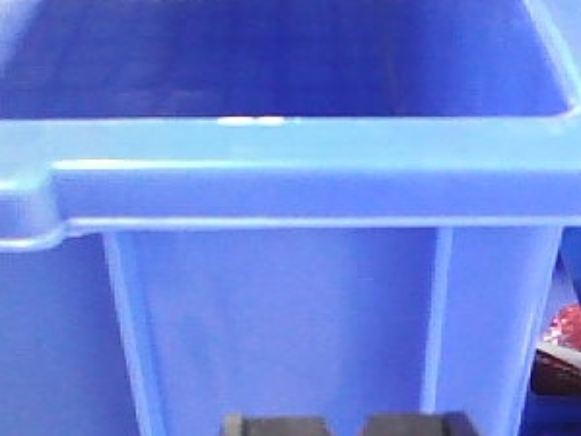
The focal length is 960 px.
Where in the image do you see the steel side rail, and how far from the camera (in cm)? no steel side rail in this image
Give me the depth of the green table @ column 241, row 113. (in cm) not in view
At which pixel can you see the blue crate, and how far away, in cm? column 304, row 172, 17.8 centimeters
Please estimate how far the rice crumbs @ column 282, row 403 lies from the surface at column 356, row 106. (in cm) not visible
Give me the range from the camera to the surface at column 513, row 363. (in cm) 22.9 centimeters
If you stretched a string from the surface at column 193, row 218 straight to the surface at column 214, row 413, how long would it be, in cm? 7.5 centimeters
